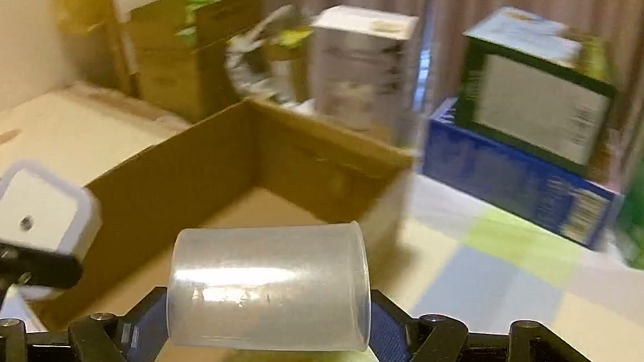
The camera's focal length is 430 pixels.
Q1. The slippery plastic cup width? Give it in inches.
A1. 1.6 in.

Q2. What's the physical length of the slippery plastic cup? Give it in inches.
A2. 2.4 in.

